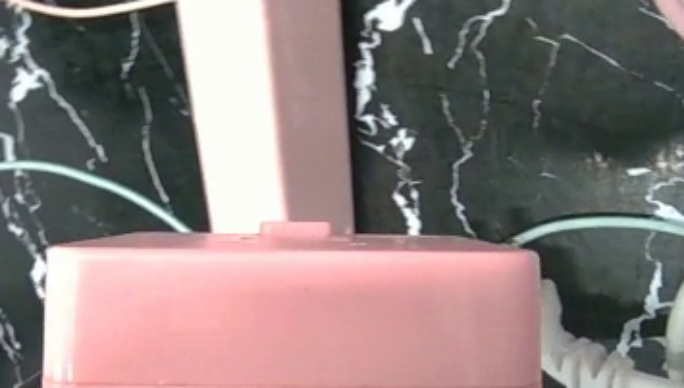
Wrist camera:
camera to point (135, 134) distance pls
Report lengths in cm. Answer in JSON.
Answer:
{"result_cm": 31.9}
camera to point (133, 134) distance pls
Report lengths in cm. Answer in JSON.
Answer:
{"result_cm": 32.0}
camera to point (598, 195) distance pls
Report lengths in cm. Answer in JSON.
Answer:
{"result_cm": 24.9}
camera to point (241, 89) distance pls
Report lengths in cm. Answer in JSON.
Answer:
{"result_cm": 22.8}
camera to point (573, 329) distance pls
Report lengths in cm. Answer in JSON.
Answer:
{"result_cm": 26.4}
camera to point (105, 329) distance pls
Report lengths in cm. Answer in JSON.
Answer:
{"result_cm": 9.1}
